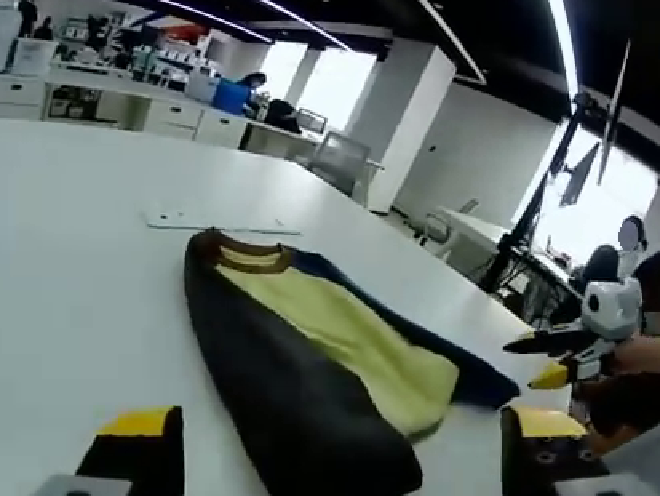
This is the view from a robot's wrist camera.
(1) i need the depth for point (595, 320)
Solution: approximately 32 cm
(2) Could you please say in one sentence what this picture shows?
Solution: A folded garment with dark and yellow-green parts lies on a white table in a bright office, with black and yellow gripper tips at the edges of the view.
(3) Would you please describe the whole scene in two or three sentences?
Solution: A dark and yellow-green garment with a brown collar lies on a smooth white table, and black gripper tips with yellow parts reach in from the bottom of the view. Another gripper-like device is visible at the right. Behind the table is an office with desks, chairs, a pale column, bright windows and long ceiling lights.
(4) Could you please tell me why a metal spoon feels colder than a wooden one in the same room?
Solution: Metal conducts heat away from your hand faster than wood does.
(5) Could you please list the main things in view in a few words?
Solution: Folded garment, white table, gripper tips, office chairs, desks, windows, ceiling lights.
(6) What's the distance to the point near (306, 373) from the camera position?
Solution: approximately 25 cm
